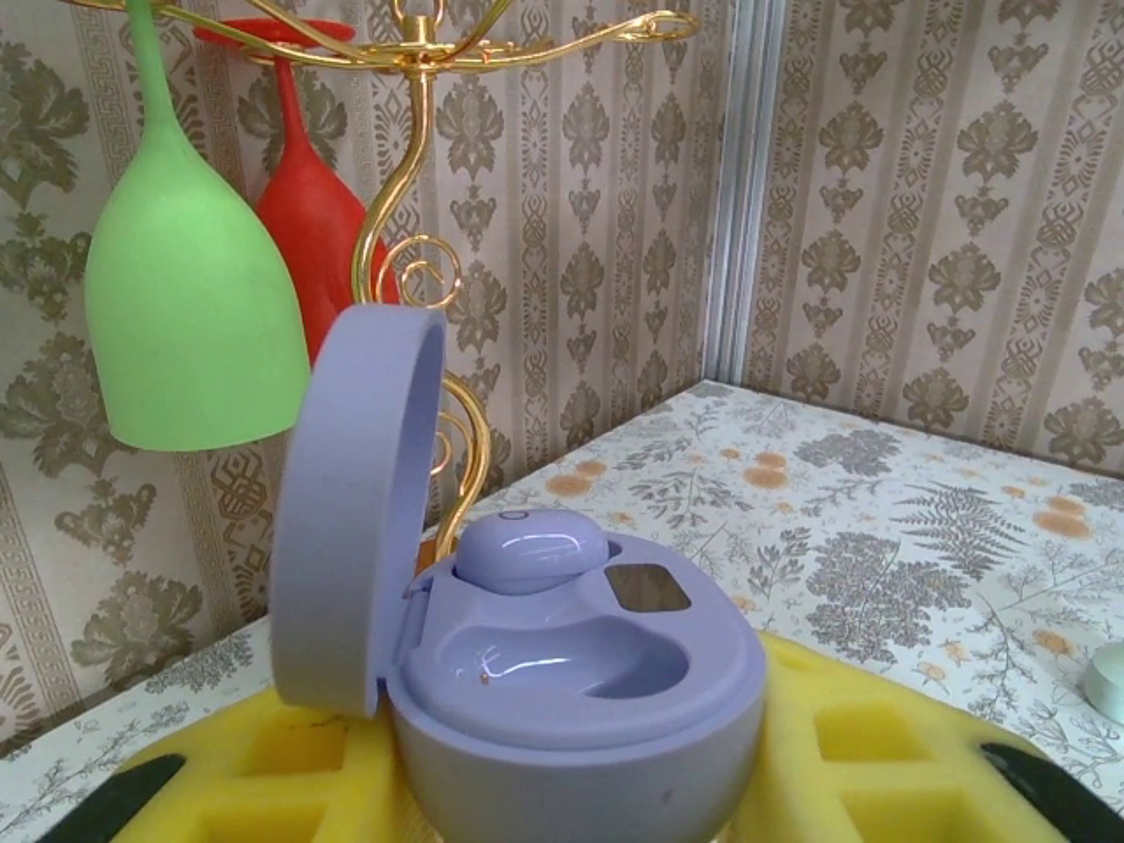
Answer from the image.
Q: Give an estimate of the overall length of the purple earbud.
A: approximately 2.0 cm
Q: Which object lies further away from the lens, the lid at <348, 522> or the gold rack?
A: the gold rack
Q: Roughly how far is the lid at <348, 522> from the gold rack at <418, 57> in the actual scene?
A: approximately 27.2 cm
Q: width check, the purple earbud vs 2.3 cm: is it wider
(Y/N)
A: N
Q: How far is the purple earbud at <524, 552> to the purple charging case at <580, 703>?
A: approximately 3.0 cm
